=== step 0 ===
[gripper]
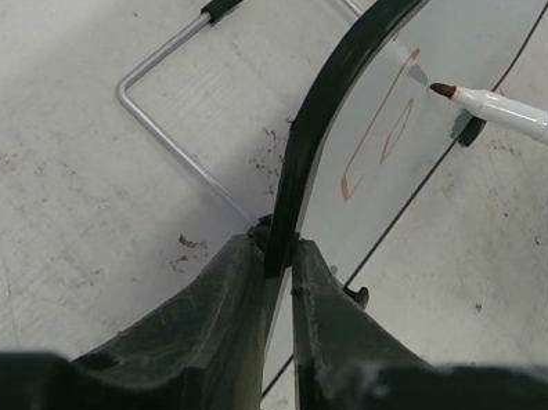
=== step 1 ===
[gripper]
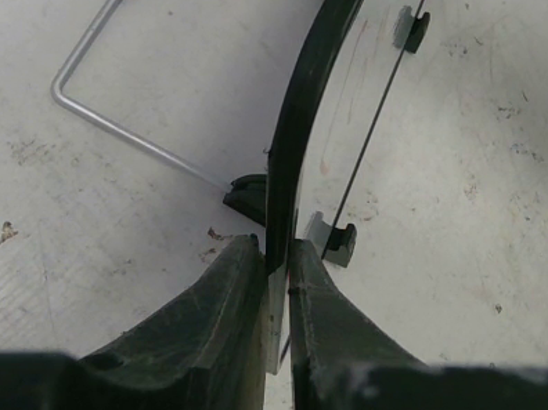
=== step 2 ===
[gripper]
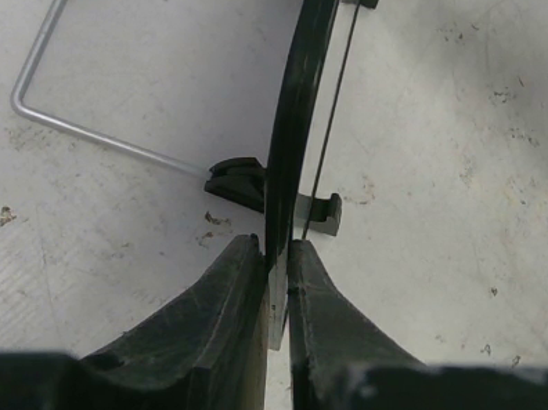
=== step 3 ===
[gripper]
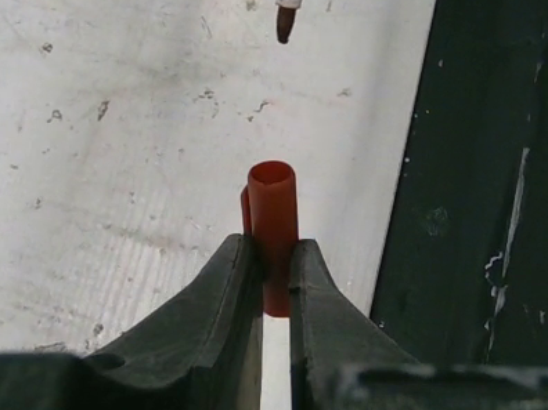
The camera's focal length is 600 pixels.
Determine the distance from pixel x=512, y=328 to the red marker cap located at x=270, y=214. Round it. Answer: approximately 22 centimeters
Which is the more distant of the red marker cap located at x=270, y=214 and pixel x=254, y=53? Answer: pixel x=254, y=53
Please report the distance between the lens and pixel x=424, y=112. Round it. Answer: approximately 32 centimeters
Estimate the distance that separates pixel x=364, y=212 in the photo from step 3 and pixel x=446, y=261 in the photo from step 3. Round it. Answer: approximately 5 centimeters
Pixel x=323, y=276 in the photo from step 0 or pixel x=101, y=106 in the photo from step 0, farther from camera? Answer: pixel x=101, y=106 in the photo from step 0
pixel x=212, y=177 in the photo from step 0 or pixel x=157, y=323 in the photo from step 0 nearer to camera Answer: pixel x=157, y=323 in the photo from step 0
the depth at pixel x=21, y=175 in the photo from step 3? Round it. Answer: approximately 30 centimeters
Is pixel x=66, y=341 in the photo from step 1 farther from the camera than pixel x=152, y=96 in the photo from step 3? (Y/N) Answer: N
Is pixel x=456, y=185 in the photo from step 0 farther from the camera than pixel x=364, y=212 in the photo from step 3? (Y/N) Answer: Y
